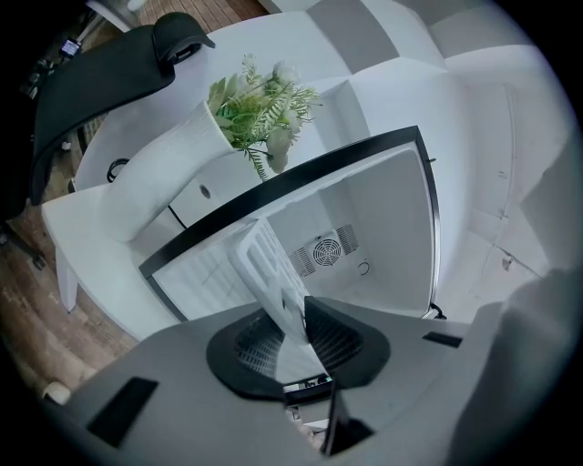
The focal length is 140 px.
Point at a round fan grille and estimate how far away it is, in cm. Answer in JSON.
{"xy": [326, 248], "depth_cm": 36.8}
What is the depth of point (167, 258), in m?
0.134
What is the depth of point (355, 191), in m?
0.316
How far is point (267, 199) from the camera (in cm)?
13.2
